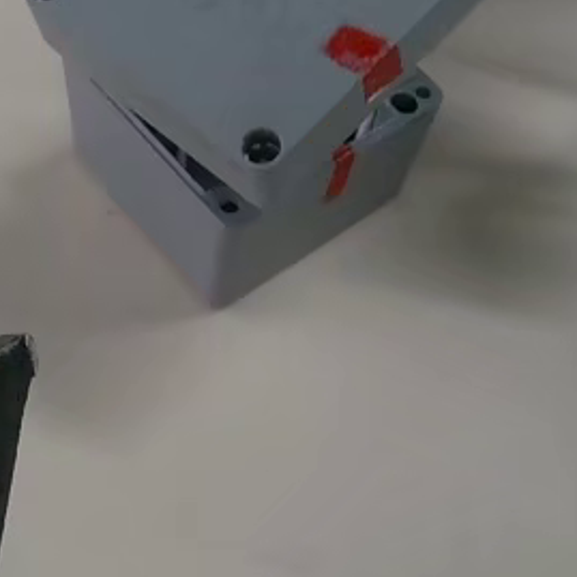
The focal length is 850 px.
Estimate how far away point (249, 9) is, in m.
0.177
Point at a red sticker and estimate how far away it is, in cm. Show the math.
Position in the image: (357, 50)
Edges: (340, 29), (390, 82)
Size in pixels = sqrt((390 - 340)^2 + (82 - 29)^2) = 73 px
Physical size ≈ 1.5 cm
Distance from the camera = focal length * physical size / size in pixels = 850 * 1.5 / 73 = 17.5 cm
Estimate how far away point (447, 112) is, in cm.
27.8
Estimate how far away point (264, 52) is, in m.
0.173
